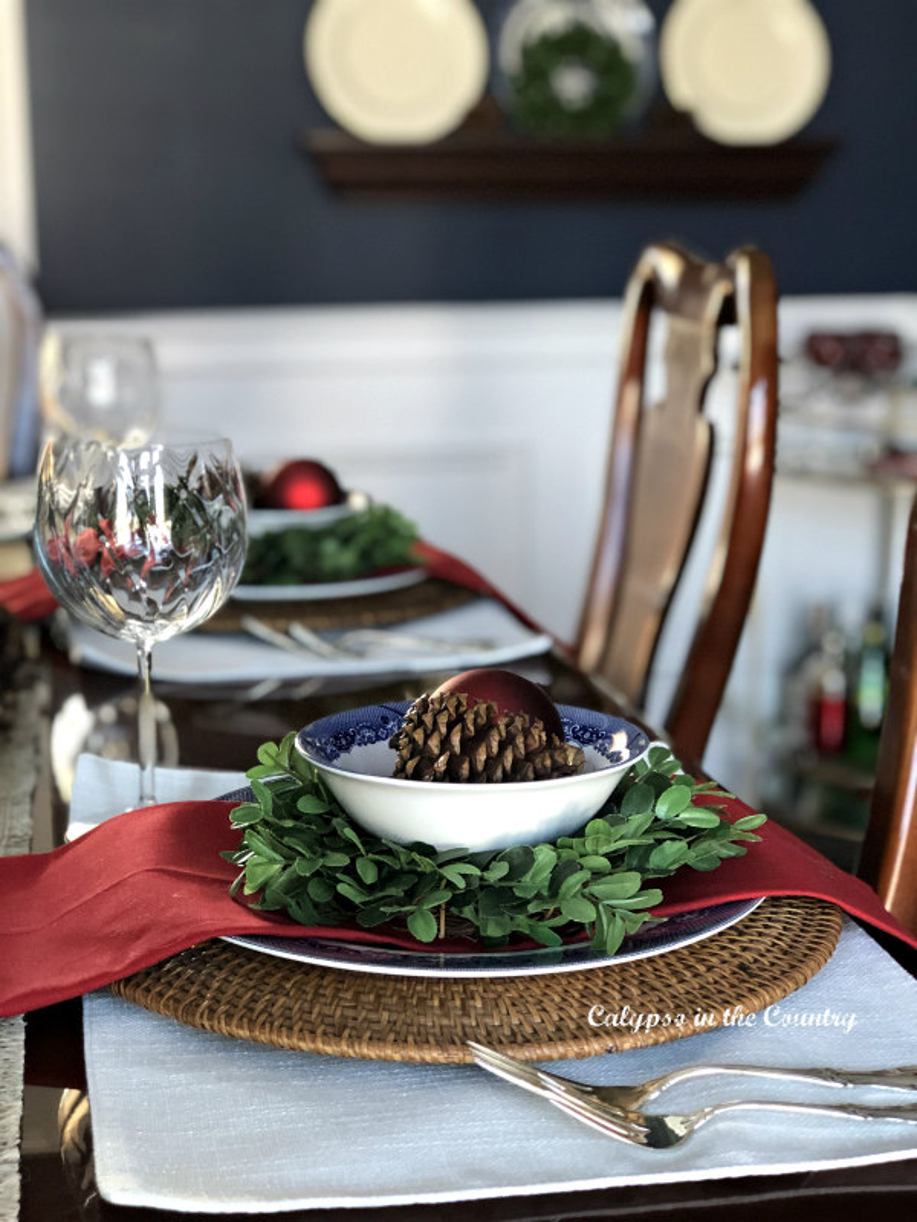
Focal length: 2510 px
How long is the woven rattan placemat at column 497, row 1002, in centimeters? around 33.3cm
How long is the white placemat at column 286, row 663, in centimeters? around 36.7cm
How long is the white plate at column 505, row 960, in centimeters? around 25.2cm
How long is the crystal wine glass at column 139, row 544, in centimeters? around 20.0cm
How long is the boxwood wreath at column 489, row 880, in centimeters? around 26.0cm
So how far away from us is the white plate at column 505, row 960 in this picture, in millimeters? around 1187mm
